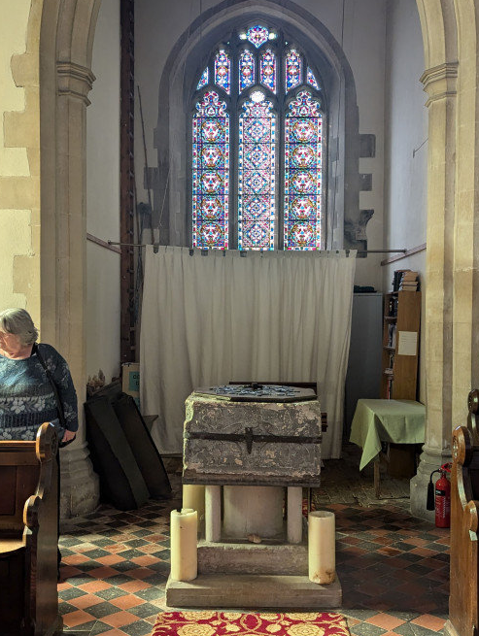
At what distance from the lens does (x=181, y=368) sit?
720cm

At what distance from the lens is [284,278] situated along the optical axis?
7.20 metres

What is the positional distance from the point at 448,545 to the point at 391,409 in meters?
1.68

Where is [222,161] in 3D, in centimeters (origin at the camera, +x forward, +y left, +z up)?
(898, 23, 209)

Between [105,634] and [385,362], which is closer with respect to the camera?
[105,634]

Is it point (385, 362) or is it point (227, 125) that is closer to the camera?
point (385, 362)

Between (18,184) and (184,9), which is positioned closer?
(18,184)

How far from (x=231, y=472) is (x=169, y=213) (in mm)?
5447

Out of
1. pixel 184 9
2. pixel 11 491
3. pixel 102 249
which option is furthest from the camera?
pixel 184 9

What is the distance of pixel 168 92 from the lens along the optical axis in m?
8.57

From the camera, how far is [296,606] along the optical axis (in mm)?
3442

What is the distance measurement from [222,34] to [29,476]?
7.35m

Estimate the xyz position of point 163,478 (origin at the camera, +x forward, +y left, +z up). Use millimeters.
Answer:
(5608, 635, -1344)

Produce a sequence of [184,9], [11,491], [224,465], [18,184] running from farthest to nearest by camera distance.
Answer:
1. [184,9]
2. [18,184]
3. [224,465]
4. [11,491]

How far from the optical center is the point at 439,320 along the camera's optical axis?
15.9 feet

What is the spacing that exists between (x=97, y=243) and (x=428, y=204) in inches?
115

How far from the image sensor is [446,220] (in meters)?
4.83

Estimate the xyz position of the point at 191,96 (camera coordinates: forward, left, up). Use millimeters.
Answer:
(8917, 630, 2933)

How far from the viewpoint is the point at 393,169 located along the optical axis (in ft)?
26.4

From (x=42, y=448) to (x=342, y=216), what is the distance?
20.6 ft

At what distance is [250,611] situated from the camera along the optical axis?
338 centimetres

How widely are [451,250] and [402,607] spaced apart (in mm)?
2506

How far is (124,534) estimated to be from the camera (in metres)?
4.59
